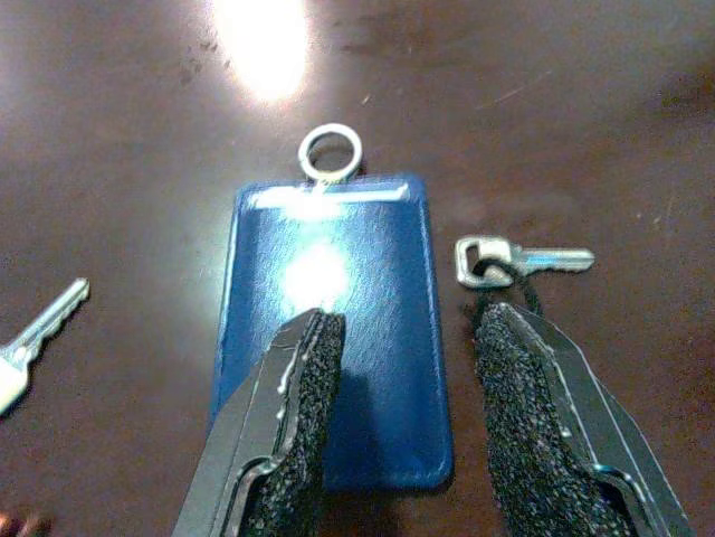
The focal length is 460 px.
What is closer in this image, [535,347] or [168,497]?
[535,347]

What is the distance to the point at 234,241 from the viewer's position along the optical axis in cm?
15.4

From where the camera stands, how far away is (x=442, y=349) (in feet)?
0.445

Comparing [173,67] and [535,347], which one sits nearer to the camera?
[535,347]

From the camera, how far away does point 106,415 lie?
13.4 centimetres

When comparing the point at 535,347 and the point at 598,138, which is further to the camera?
the point at 598,138

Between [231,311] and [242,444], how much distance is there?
0.081 meters

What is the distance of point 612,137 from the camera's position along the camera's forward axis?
172mm

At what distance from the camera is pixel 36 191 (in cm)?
17.6

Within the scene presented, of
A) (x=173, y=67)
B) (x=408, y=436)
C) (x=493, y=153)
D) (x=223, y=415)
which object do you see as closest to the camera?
(x=223, y=415)

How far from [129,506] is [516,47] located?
0.220 m

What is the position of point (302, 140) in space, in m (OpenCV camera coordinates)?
(-0.024, -0.050, 0.179)

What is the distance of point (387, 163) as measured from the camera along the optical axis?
0.171 meters

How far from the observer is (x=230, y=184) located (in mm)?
171

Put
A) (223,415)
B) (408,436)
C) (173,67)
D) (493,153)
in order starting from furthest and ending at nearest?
(173,67) → (493,153) → (408,436) → (223,415)

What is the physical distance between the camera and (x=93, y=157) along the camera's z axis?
0.183 metres

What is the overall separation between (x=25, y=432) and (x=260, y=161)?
0.115 meters

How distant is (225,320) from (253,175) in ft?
0.193

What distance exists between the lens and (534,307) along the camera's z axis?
0.139m

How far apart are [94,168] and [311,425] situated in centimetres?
15.7

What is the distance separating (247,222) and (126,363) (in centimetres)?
5.8

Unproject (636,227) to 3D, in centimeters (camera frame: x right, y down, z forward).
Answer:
(9.2, -1.4, 15.3)

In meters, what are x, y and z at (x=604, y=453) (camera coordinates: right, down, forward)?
(0.034, 0.026, 0.064)
